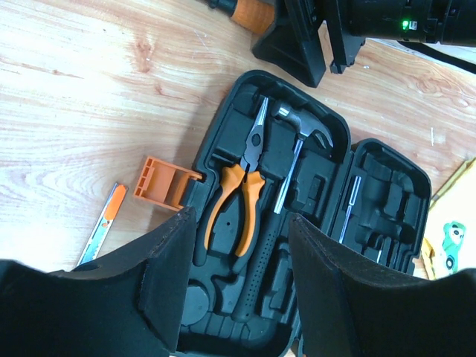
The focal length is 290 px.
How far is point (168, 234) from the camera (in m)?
0.105
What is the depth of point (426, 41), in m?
0.181
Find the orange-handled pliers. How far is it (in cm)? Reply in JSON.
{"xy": [242, 172], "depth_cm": 25.7}
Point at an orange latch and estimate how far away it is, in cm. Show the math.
Position in the image: (162, 182)
Edges: (160, 205), (175, 165)
Apparent size = √((175 - 160)² + (205 - 165)²) = 43 px
Physical size ≈ 3.6 cm
Depth = focal length × physical size / apparent size = 290 × 3.6 / 43 = 24.3 cm
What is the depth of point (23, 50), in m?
0.208
